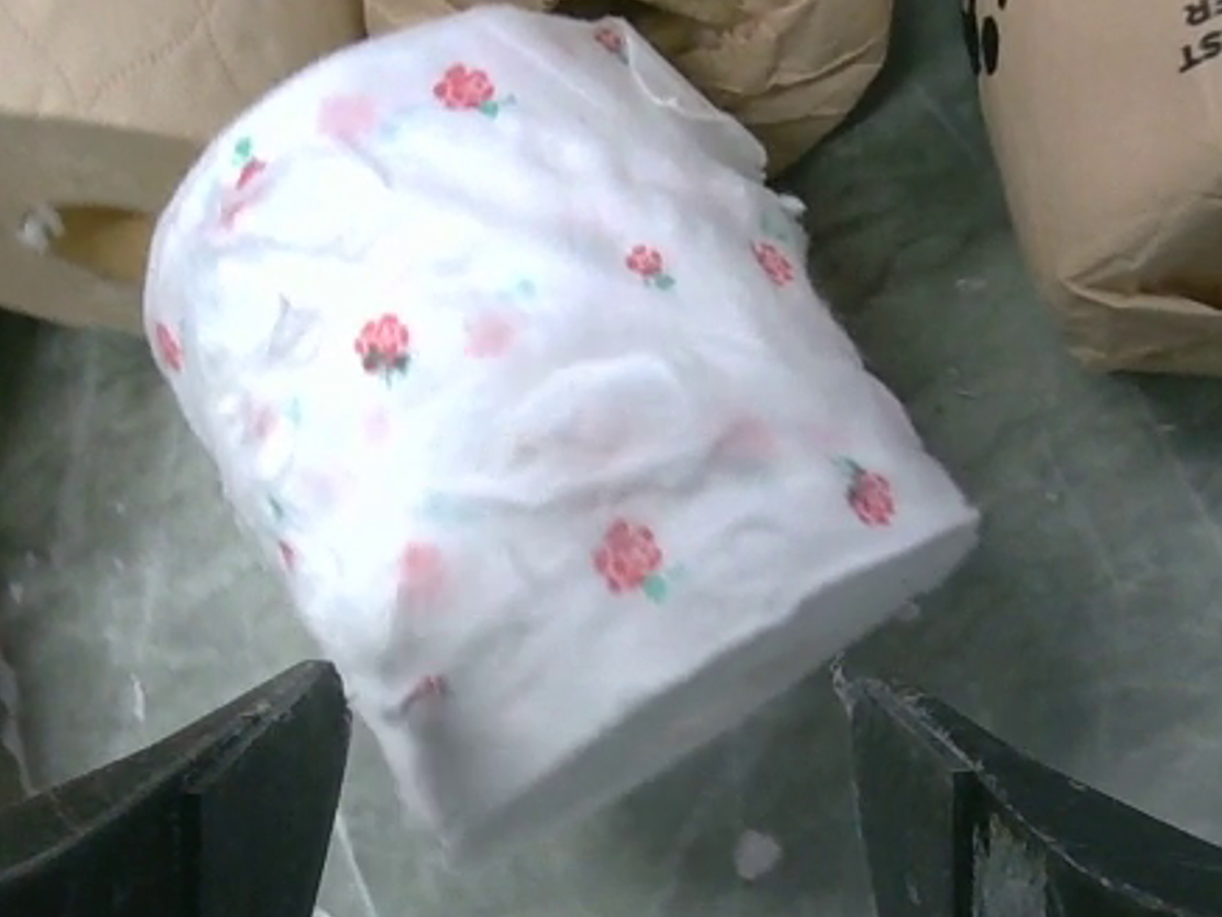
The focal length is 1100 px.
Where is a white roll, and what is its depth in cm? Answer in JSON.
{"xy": [504, 359], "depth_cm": 15.8}
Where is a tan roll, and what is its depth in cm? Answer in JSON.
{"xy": [34, 60], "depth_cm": 17.9}
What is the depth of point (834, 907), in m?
0.237
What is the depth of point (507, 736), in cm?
15.2
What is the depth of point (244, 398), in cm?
17.6
